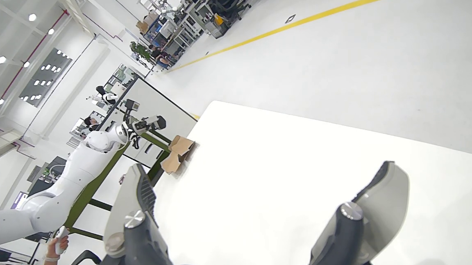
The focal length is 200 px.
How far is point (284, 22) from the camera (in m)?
2.404
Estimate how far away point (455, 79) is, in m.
0.808
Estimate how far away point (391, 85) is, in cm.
102.1
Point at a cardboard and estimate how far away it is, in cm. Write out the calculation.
Pixel: (180, 146)
Edge pixels: (165, 171), (185, 138)
Apparent size = sqrt((185 - 165)**2 + (171 - 138)**2) = 39 px
True size ~ 14.4 cm
Depth = focal length * true size / apparent size = 200 * 14.4 / 39 = 73.8 cm
